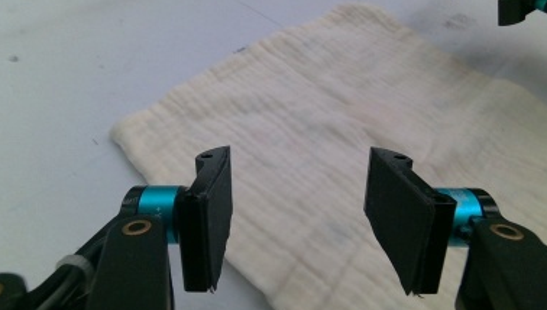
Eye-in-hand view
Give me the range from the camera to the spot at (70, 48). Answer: 23.4 centimetres
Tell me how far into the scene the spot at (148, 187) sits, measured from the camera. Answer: 8.3 centimetres
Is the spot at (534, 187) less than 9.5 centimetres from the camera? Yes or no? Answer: no
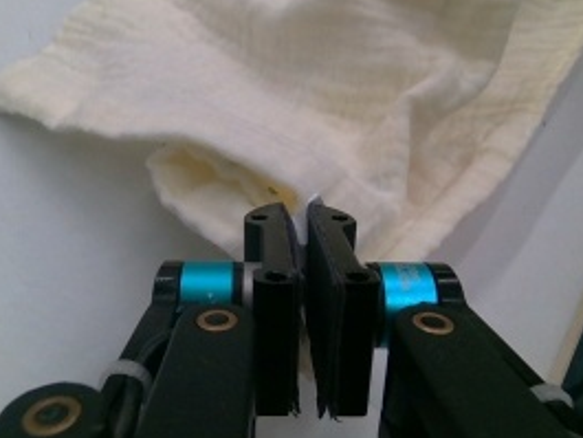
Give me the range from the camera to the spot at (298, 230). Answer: 12.0 centimetres
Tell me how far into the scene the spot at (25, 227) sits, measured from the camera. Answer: 14.5 centimetres
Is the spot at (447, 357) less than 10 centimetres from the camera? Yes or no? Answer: yes
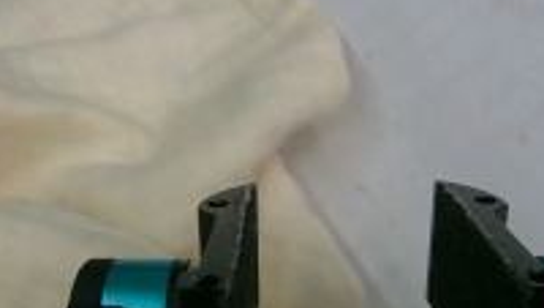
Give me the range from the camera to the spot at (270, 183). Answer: 14.8 centimetres
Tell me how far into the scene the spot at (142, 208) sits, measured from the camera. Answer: 15.1 centimetres
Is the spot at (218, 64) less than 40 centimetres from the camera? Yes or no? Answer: yes
